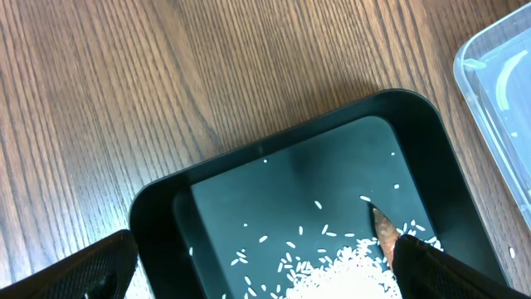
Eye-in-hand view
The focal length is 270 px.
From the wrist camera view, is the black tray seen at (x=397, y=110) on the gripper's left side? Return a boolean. False
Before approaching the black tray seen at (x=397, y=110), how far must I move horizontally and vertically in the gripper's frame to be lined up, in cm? right: 8.2, up: 2.0
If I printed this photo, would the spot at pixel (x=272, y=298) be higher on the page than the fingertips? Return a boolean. False
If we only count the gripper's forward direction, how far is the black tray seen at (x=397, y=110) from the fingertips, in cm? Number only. 9.1
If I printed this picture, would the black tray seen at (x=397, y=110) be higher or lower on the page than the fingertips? Higher
